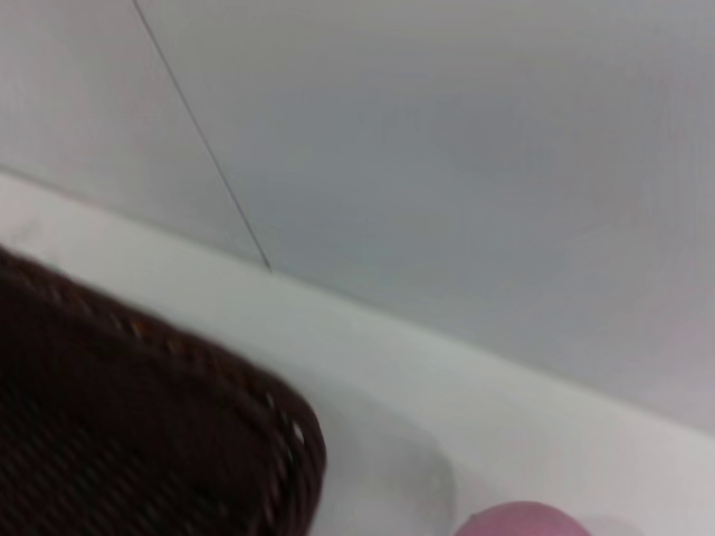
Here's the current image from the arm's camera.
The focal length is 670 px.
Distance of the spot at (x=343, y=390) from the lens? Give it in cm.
41.7 cm
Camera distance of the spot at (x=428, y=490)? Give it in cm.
36.6 cm
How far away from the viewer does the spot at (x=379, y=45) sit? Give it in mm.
246 mm
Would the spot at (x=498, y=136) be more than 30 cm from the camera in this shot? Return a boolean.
false
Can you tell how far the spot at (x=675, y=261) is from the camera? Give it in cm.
25.9 cm
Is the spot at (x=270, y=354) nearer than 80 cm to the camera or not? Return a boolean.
true
